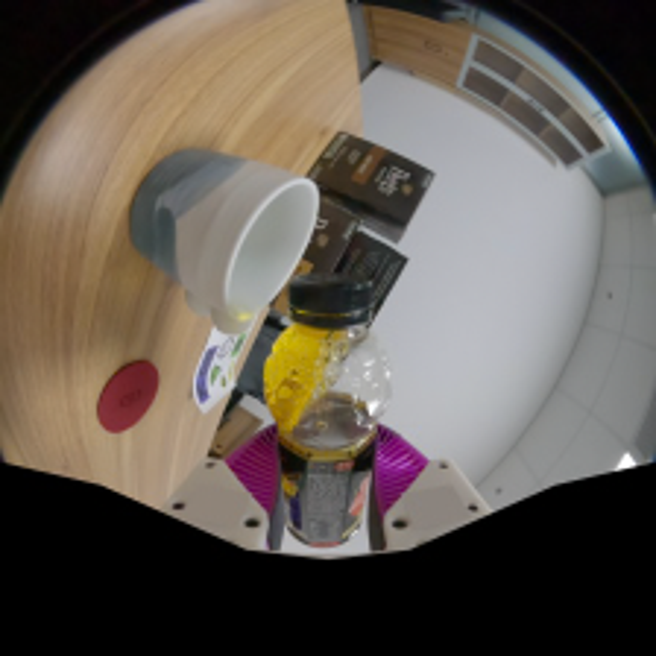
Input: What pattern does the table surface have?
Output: Wood grain
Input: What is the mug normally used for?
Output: It is used for drinking beverages such as coffee or tea.
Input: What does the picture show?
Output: A gripper with purple fingers holds a clear bottle with a black cap near a wooden table with a mug, a red disc and dark boxes.
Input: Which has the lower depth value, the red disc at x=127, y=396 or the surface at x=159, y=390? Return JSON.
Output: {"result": "red disc at x=127, y=396"}
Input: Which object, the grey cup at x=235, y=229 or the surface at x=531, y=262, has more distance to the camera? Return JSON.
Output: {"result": "surface at x=531, y=262"}
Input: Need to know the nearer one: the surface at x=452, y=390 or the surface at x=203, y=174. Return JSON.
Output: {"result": "surface at x=203, y=174"}
